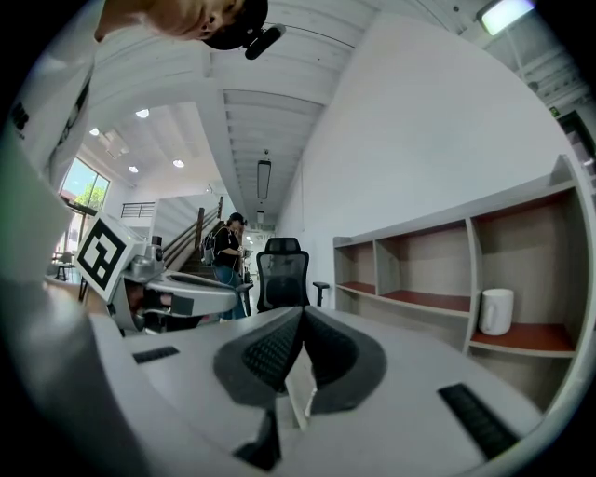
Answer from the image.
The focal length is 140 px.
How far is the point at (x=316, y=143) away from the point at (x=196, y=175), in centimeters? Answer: The straight-line distance between the point at (x=316, y=143) and the point at (x=196, y=175) is 333.2 centimeters.
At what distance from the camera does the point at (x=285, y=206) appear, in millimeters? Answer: In camera coordinates, the point at (x=285, y=206) has a depth of 3145 millimeters.
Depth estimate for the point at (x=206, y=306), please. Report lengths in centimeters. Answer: The point at (x=206, y=306) sits 12.9 centimeters from the camera.
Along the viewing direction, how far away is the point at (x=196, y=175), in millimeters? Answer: The z-distance from the camera to the point at (x=196, y=175) is 2969 millimeters.
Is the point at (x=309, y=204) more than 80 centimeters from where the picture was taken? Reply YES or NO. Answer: YES
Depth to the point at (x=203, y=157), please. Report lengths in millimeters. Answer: From the lens, the point at (x=203, y=157) is about 2456 millimeters away.
